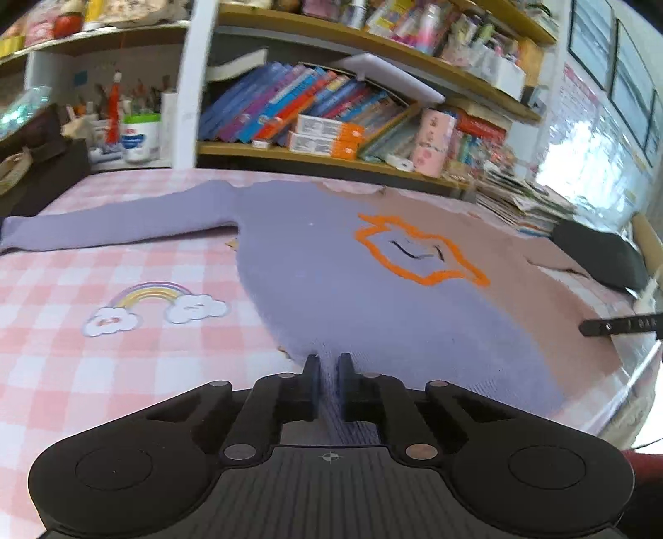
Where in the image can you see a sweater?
(352,273)

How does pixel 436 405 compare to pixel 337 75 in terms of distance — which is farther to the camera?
pixel 337 75

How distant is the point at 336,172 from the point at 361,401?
63.7 centimetres

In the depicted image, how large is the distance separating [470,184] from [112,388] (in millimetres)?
874

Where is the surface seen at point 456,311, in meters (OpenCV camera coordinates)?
(0.104, 0.021, 0.244)

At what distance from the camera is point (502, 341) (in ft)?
0.716

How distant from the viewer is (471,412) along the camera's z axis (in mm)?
78

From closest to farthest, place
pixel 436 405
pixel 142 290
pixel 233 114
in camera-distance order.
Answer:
pixel 436 405
pixel 142 290
pixel 233 114

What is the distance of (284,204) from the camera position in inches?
14.31

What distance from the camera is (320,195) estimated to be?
41.8 cm

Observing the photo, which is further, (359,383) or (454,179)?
(454,179)

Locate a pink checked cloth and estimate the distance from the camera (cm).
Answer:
(102, 264), 21.7 cm

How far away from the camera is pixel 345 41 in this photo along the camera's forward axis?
0.524m

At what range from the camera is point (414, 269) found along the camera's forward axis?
0.983 feet

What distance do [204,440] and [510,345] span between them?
0.230m

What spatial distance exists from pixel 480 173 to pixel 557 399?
782 millimetres

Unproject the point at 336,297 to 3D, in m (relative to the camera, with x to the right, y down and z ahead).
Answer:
(0.003, 0.008, 0.227)

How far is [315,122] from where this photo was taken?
0.575 metres

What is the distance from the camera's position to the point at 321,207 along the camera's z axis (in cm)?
38.1
